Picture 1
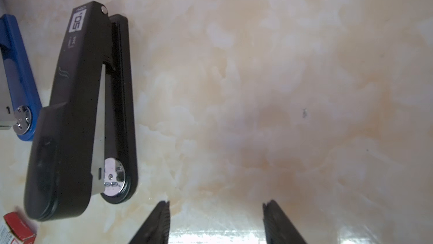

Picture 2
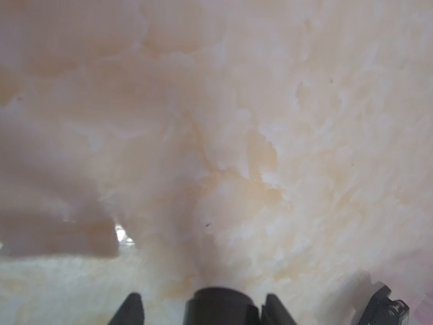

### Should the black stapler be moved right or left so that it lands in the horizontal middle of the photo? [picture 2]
left

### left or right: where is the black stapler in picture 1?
left

